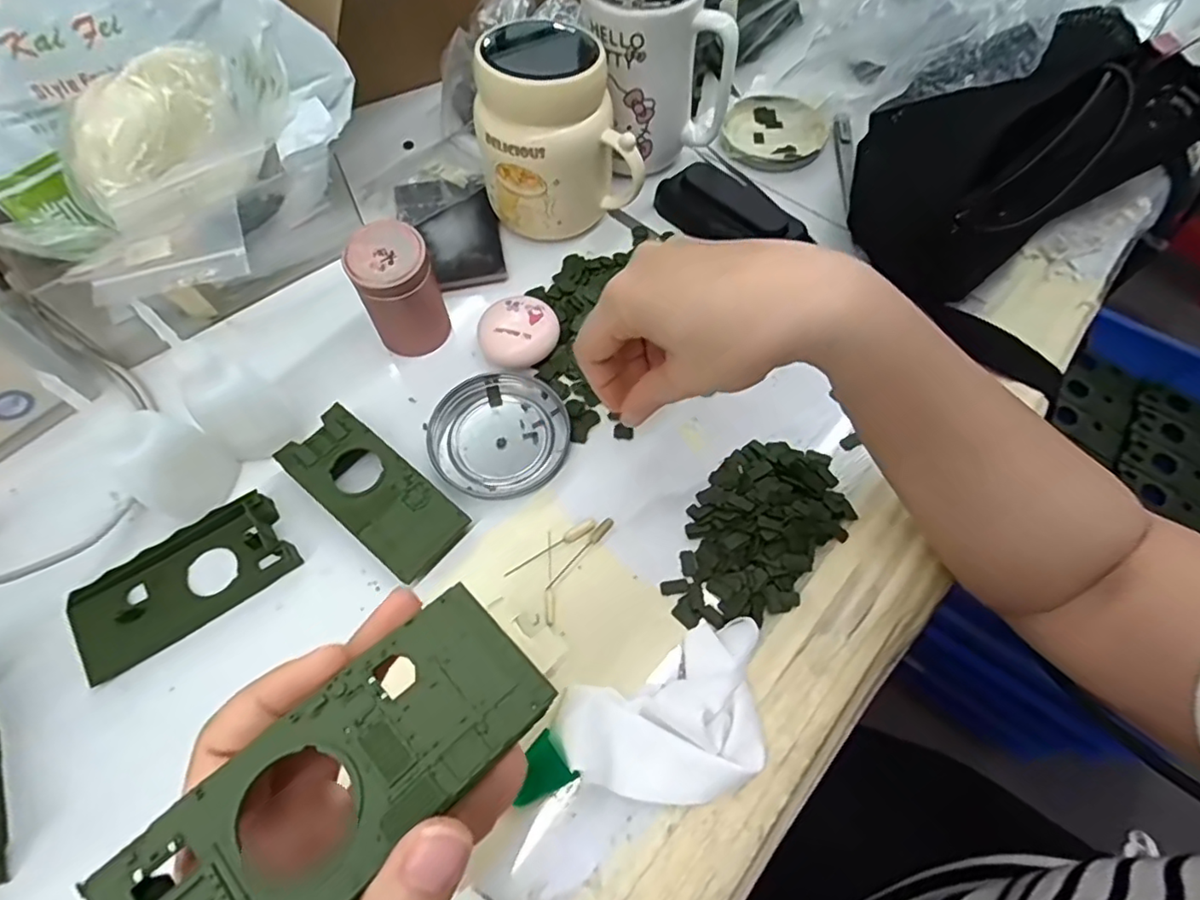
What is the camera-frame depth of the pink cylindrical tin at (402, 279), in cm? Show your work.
Opposite edges: (373, 222), (417, 357)
True size parallel to the image plane ≈ 8.3 cm
Apparent size = √((417 - 373)² + (357 - 222)²) = 142 px
Focal length ≈ 600 px
Distance = focal length · true size / apparent size = 600 · 8.3 / 142 = 35.1 cm
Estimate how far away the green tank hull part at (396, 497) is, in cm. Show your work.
Opposite edges: (313, 433), (443, 556)
True size parallel to the image plane ≈ 9.7 cm
Apparent size = √((443 - 313)² + (556 - 433)²) = 179 px
Distance = focal length · true size / apparent size = 600 · 9.7 / 179 = 32.5 cm
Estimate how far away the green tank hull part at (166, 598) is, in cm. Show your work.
Opposite edges: (72, 633), (279, 514)
True size parallel to the image plane ≈ 12.1 cm
Apparent size = √((279 - 72)² + (633 - 514)²) = 239 px
Distance = focal length · true size / apparent size = 600 · 12.1 / 239 = 30.4 cm
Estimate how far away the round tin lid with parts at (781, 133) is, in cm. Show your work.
Opposite edges: (720, 133), (830, 133)
True size parallel to the image plane ≈ 8.5 cm
Apparent size = 830 - 720 = 110 px
Distance = focal length · true size / apparent size = 600 · 8.5 / 110 = 46.4 cm
